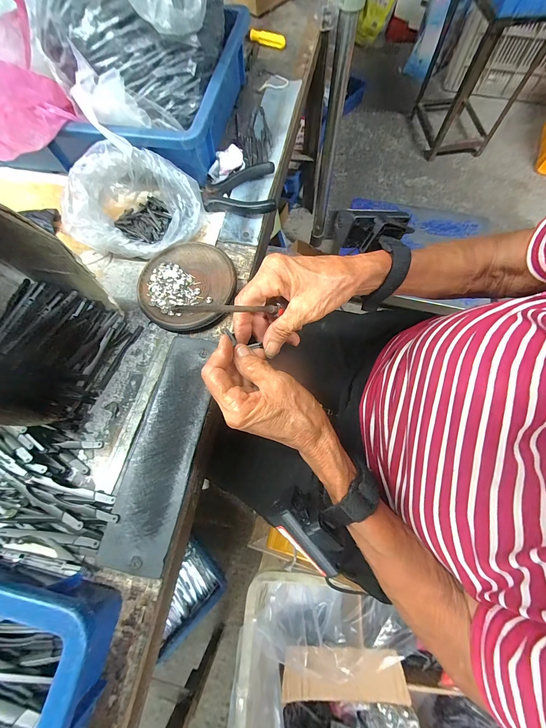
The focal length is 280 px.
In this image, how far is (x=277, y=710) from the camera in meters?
0.49

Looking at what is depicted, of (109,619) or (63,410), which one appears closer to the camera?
(109,619)

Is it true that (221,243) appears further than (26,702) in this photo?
Yes

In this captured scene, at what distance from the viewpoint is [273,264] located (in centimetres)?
22.0

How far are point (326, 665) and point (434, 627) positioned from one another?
0.52 m

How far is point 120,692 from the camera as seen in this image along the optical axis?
0.22 meters

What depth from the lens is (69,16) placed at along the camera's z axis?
11.89 inches

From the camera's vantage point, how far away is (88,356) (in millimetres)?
298

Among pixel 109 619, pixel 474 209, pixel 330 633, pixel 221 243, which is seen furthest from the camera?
pixel 474 209

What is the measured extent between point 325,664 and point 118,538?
0.57m

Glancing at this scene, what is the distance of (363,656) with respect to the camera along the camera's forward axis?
559 millimetres

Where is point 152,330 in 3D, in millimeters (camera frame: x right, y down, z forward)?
(-138, -38, 323)

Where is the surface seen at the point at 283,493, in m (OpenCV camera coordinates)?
(0.010, 0.116, 0.253)

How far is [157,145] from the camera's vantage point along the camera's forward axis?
1.082ft

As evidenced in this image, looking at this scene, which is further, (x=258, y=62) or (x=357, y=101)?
(x=357, y=101)

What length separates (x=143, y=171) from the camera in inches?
13.35

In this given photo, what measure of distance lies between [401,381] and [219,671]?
0.90 metres

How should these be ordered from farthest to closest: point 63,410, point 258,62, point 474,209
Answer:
point 474,209 > point 258,62 > point 63,410

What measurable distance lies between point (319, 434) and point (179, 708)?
0.66 meters

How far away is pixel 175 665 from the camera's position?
26.85 inches

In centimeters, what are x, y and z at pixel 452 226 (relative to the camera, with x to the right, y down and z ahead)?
(63.3, -48.4, 99.5)

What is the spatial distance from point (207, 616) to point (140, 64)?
42.10 inches
